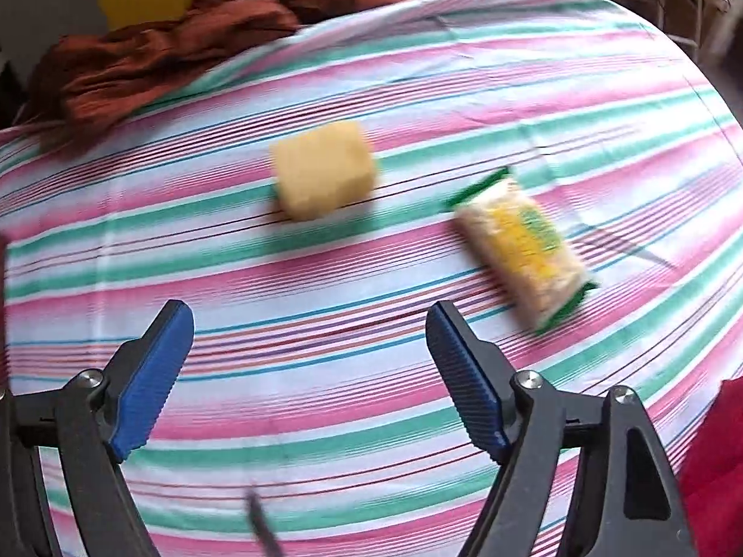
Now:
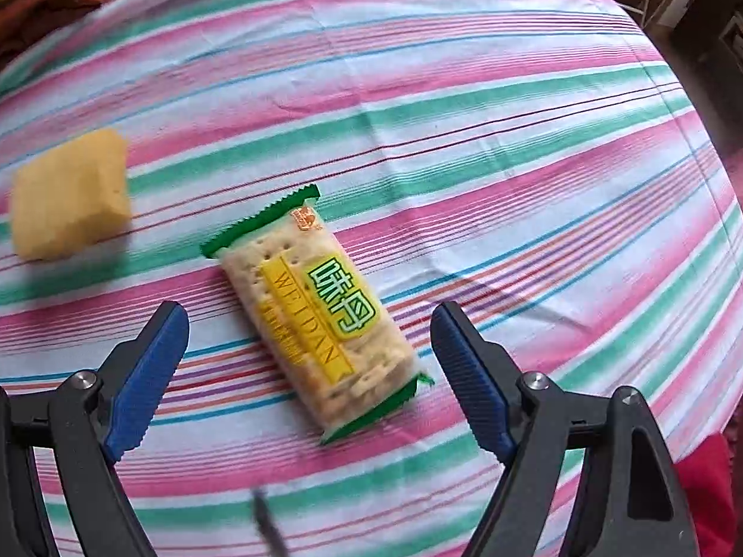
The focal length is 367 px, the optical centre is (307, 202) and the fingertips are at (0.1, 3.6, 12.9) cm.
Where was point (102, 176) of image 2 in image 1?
[362, 151]
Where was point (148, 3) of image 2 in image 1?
[342, 35]
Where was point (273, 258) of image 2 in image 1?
[496, 208]
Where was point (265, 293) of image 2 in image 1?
[496, 229]
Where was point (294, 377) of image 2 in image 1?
[517, 284]
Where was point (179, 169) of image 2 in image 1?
[404, 157]
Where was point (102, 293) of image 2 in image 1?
[350, 244]
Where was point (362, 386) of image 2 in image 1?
[560, 284]
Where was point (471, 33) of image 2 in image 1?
[578, 71]
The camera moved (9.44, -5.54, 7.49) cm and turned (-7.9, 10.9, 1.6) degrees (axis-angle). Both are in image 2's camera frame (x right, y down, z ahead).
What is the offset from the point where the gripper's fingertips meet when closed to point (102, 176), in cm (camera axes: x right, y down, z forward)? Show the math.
Match in image 1: (362, 151)
Lens distortion: too large to triangulate
Depth by eye ≈ 16.2 cm
Right of the camera ≈ -10.2 cm
Down from the camera ≈ -1.3 cm
From the fingertips = (right, down, depth) - fingertips = (-10.2, -1.3, 16.2) - (0.1, 3.6, 12.9) = (-10.3, -4.9, 3.3) cm
Is that point where the fingertips would close? no
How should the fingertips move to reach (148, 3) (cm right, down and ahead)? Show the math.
Match in image 1: (342, 35)
Lens distortion: too large to triangulate
Depth by eye ≈ 24.9 cm
Right of the camera ≈ -13.1 cm
Down from the camera ≈ -16.4 cm
From the fingertips = (right, down, depth) - fingertips = (-13.1, -16.4, 24.9) - (0.1, 3.6, 12.9) = (-13.2, -20.0, 12.0) cm
Is that point where the fingertips would close? no
